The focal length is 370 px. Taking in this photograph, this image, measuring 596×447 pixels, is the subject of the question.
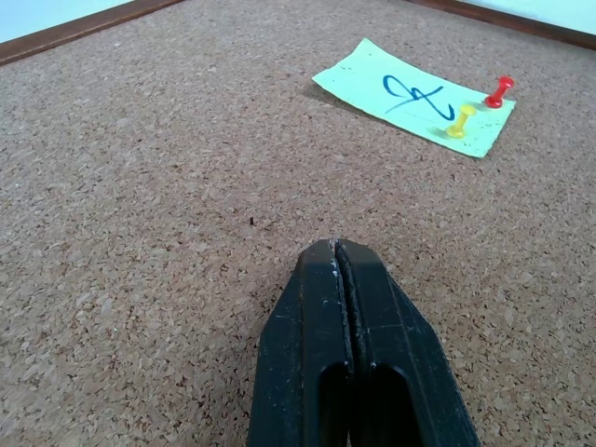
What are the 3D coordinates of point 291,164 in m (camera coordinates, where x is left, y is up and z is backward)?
(0.002, 0.022, -0.138)

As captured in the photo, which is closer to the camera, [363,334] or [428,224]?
[363,334]

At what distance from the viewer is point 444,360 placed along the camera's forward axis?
2.43 inches

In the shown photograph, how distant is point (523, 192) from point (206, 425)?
0.430ft

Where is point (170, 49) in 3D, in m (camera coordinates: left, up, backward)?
(0.065, 0.091, -0.190)

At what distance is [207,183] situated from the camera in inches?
5.07

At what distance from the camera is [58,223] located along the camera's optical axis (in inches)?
4.49

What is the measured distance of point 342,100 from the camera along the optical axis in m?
0.167

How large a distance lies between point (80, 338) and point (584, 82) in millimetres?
255

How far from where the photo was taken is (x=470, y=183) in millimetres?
137

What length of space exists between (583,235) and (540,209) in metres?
0.015

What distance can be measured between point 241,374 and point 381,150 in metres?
0.100

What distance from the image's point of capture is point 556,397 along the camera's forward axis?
8.9cm

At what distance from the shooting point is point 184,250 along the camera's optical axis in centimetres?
11.0

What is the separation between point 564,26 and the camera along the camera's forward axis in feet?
0.832

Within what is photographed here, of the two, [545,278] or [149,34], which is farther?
[149,34]

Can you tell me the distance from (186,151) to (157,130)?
0.018 meters

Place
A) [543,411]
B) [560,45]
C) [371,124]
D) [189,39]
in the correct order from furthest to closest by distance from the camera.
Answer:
[560,45], [189,39], [371,124], [543,411]

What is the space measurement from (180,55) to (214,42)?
0.022 meters

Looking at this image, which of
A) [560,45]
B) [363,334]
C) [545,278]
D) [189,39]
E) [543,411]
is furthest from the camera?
[560,45]

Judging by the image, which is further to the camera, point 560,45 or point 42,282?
point 560,45

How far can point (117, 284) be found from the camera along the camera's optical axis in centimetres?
10.2

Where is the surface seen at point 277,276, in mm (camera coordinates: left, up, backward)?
(5, -15, -106)
